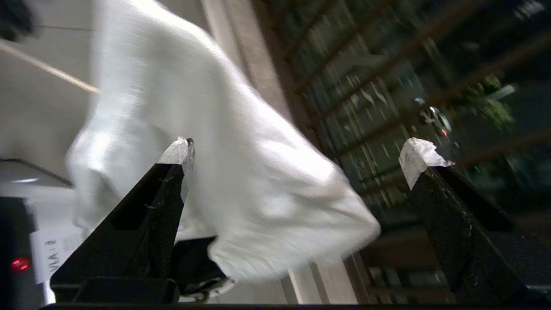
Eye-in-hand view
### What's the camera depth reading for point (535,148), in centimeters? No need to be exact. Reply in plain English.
About 45 centimeters from the camera.

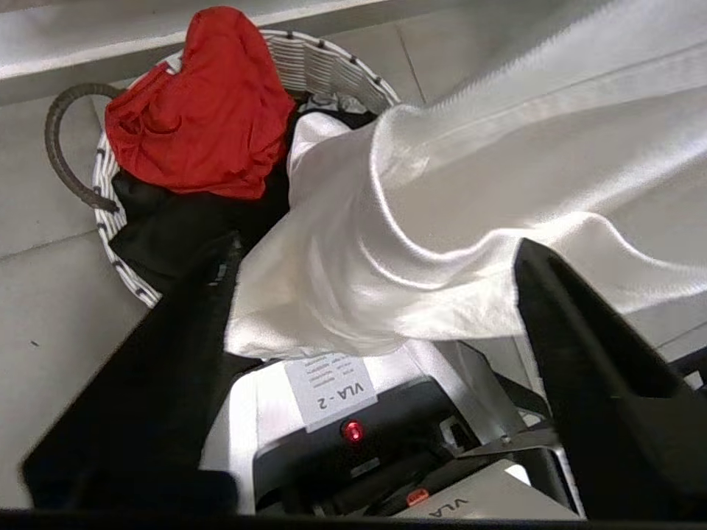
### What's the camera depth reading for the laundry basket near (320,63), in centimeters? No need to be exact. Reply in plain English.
About 59 centimeters from the camera.

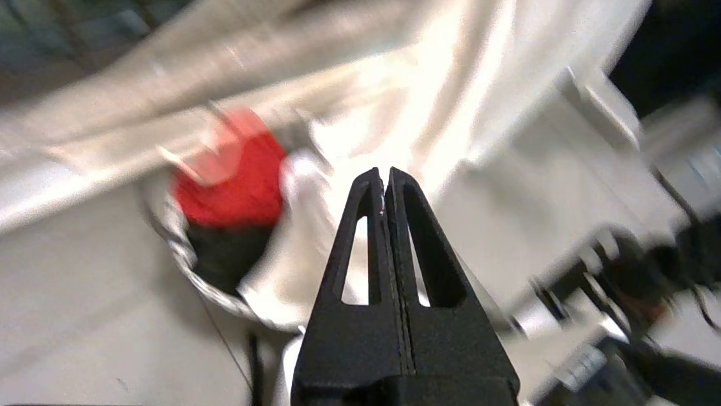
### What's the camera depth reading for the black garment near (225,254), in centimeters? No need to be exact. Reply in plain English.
About 65 centimeters from the camera.

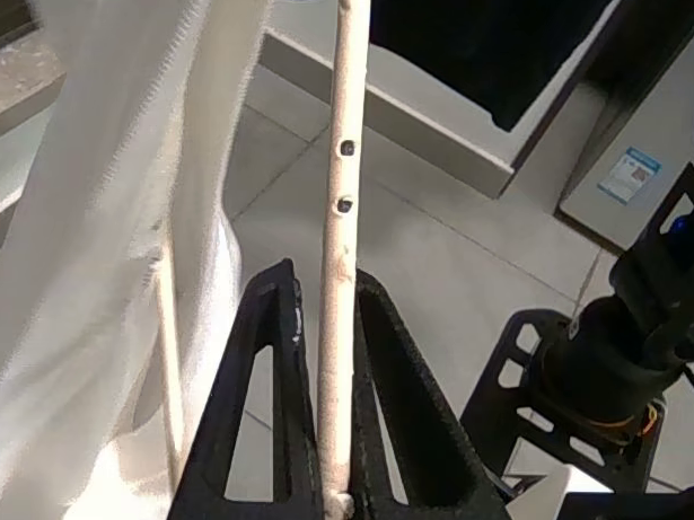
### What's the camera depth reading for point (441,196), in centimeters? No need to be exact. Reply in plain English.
About 151 centimeters from the camera.

